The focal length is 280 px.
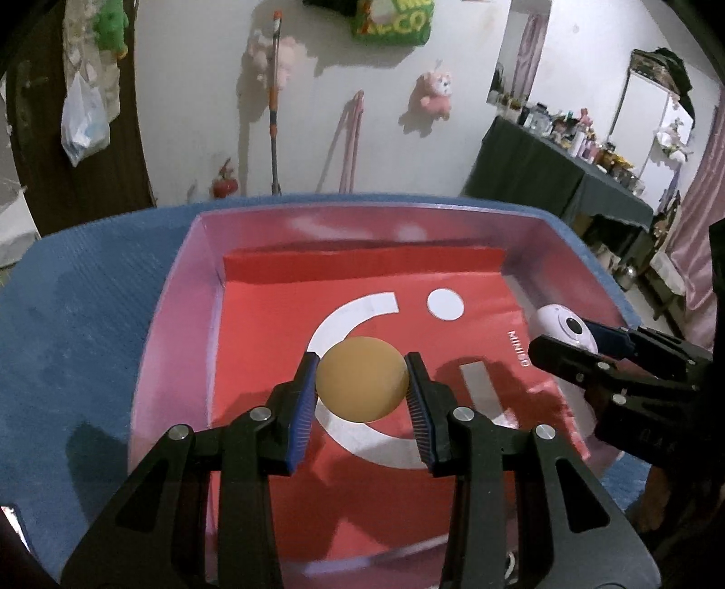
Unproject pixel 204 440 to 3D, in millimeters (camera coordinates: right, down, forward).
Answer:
(-46, 44, 65)

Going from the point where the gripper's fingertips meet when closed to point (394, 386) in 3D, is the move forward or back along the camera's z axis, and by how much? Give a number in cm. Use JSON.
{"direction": "back", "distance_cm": 2.2}

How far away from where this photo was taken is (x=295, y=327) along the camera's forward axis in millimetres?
197

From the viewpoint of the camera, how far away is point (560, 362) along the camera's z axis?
0.383ft

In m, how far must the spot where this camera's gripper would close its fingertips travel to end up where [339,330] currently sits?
0.07

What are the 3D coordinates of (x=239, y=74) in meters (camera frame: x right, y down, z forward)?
(-0.539, -0.970, 0.885)

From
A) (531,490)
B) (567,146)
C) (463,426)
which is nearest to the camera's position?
(531,490)

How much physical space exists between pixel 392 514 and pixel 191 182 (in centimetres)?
162.2

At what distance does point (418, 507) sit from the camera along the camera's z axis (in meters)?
0.12

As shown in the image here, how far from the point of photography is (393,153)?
133.3cm

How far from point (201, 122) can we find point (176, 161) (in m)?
0.26

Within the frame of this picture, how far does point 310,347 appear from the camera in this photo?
18.7 cm

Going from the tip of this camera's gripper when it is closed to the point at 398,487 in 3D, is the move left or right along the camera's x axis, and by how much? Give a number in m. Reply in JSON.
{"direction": "right", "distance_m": 0.022}

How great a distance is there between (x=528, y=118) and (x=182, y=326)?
1642 millimetres

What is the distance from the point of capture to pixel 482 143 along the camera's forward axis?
133.6 centimetres

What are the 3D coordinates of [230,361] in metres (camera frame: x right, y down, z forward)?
(-0.087, 0.047, 0.170)

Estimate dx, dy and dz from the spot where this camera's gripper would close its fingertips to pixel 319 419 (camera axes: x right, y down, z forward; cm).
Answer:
(-2.4, 4.2, 2.4)

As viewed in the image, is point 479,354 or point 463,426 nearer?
point 463,426

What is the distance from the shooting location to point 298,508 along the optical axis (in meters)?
0.11

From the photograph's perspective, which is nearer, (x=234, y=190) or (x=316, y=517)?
(x=316, y=517)

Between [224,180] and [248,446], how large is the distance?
154.0cm

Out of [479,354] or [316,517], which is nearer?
[316,517]

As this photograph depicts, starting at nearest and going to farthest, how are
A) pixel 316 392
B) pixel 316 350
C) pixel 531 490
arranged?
pixel 531 490, pixel 316 392, pixel 316 350

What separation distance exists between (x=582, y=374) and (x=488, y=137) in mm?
1625

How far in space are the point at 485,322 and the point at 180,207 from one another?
36.5cm

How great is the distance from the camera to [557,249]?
0.23 m

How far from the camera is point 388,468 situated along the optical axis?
0.14 metres
